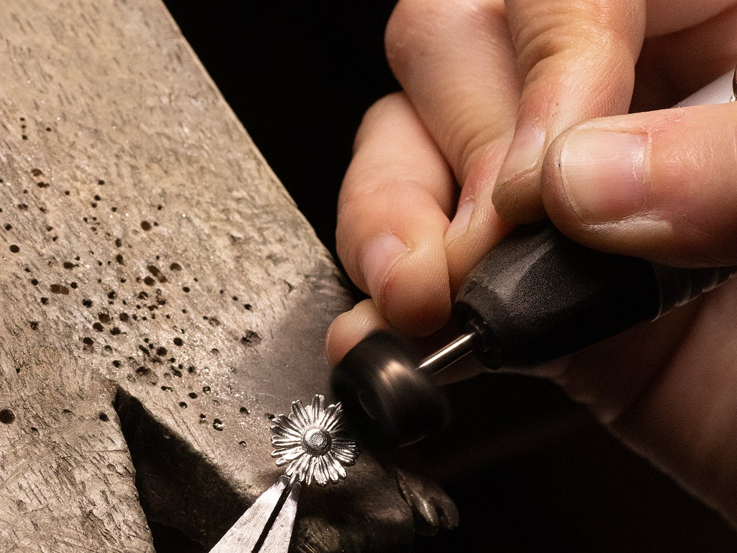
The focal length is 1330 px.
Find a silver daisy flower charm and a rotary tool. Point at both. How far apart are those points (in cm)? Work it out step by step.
Silver daisy flower charm: at (313, 442), depth ≈ 19.8 cm
Rotary tool: at (513, 324), depth ≈ 18.5 cm
Difference in the image plane ≈ 3.2 cm
Depth difference = 19.8 − 18.5 = 1.3 cm
Straight-line distance = √(difference in the image plane² + depth difference²) = √(3.2² + 1.3²) = 3.5 cm
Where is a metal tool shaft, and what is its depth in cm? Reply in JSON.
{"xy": [450, 353], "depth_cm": 19.3}
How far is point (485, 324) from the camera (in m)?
0.19
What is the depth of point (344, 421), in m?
0.20
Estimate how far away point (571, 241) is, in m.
0.19
